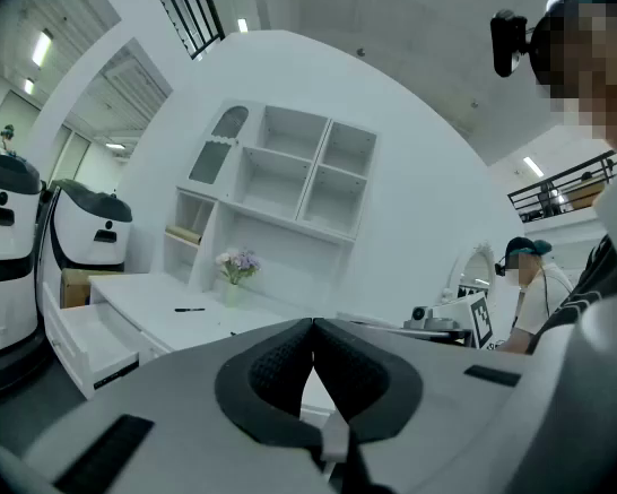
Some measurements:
Looking through the camera, the point at (463,166) is about 107.4 cm away.
From where the picture was taken, the point at (375,271) is about 101.3 cm away.
The distance from the camera to the point at (467,216) is 103.9 cm.
The distance from the camera to the point at (217,219) is 83.4 cm.
The point at (229,153) appears at a camera distance of 79.0 cm.
Seen from the camera, the point at (193,157) lies at a depth of 79.1 cm.
